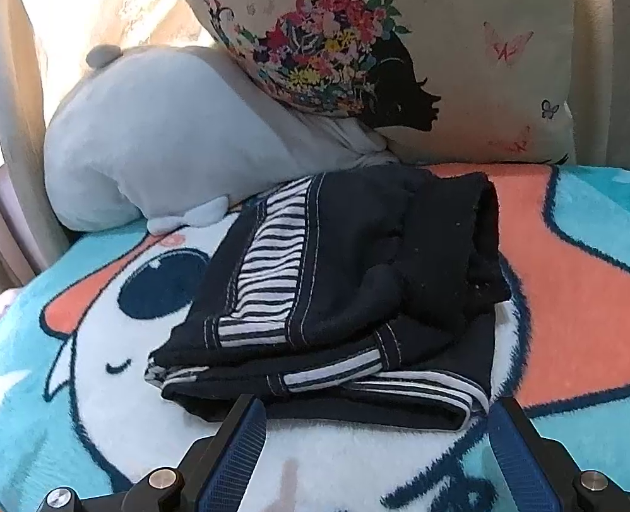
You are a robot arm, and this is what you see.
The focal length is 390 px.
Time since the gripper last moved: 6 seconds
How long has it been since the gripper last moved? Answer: It has been 6 seconds since the gripper last moved.
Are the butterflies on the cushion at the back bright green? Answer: No, the butterflies are pinkish and dark, not bright green.
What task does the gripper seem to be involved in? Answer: It seems to be folding or picking up a garment on a bed.
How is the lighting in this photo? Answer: Bright behind, dimmer in front
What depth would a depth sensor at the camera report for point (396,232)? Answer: around 18.5 cm
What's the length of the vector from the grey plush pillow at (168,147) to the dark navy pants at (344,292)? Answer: around 27.3 cm
